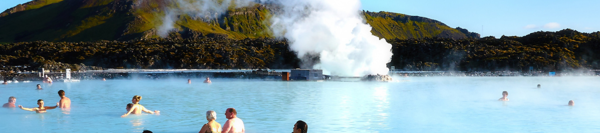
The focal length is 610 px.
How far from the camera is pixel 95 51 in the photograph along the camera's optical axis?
242 ft

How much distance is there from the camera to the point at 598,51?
6825 centimetres

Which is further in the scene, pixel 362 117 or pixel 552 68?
pixel 552 68

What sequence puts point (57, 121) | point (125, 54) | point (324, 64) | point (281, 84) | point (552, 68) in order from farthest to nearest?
point (125, 54), point (552, 68), point (324, 64), point (281, 84), point (57, 121)

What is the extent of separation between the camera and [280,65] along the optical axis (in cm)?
6737

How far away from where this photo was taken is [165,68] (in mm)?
58167

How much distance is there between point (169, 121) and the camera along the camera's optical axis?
14962mm

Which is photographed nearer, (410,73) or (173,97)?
(173,97)

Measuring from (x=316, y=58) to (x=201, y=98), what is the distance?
31829 mm

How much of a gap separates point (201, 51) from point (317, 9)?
29.3 metres

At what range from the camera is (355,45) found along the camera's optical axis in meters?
37.9

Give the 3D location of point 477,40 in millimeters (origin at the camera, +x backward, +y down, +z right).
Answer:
(-75808, -3280, 22644)

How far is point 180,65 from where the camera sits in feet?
204

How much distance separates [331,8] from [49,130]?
2849cm

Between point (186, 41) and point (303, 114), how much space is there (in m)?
64.6

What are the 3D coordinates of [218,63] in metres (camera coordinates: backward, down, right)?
(-62.47, -0.28, -8.22)

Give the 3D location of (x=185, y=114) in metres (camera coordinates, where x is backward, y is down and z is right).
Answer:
(-16.70, 1.28, -3.06)

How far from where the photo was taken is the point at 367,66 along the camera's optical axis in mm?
37376

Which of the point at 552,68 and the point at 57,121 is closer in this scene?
the point at 57,121

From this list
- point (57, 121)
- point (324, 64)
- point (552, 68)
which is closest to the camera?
point (57, 121)

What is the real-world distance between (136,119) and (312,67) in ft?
128

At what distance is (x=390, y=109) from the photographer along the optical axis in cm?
1808

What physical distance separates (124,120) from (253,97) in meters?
8.10
